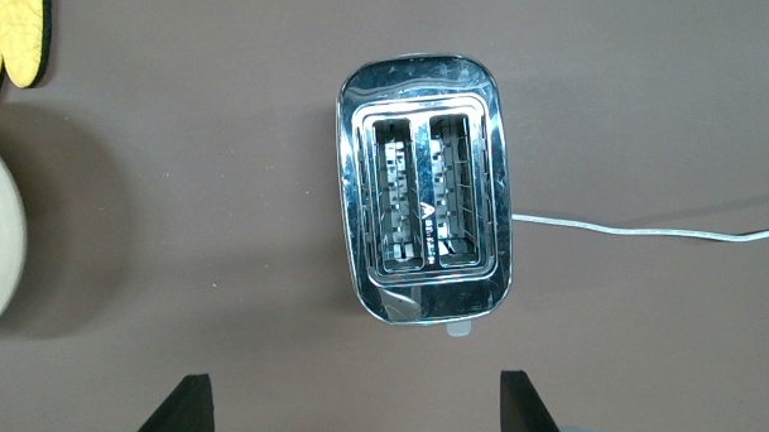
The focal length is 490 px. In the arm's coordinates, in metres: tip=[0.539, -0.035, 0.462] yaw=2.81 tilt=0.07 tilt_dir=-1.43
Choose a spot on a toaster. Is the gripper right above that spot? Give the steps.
Toaster: at (424, 205)
Going straight down, the gripper lands at: (384, 249)
Error right in the image ~ 0.037 m
Error up in the image ~ 0.040 m
Image right, in the arm's axes = (cos(yaw), sin(yaw)) = (cos(2.81), sin(2.81)) = (-0.946, 0.326)
Image up, in the arm's axes = (-sin(yaw), cos(yaw)) = (-0.326, -0.946)
Move = error right * image right + error up * image up = 0.037 * (-0.946, 0.326) + 0.040 * (-0.326, -0.946) = (-0.048, -0.026) m
Target = tip + move = (0.539, -0.035) + (-0.048, -0.026) = (0.491, -0.061) m
Length of the move = sqrt((-0.048)**2 + (-0.026)**2) = 0.055 m
Lined up (within 0.02 m)? 0.055 >= 0.02, so no
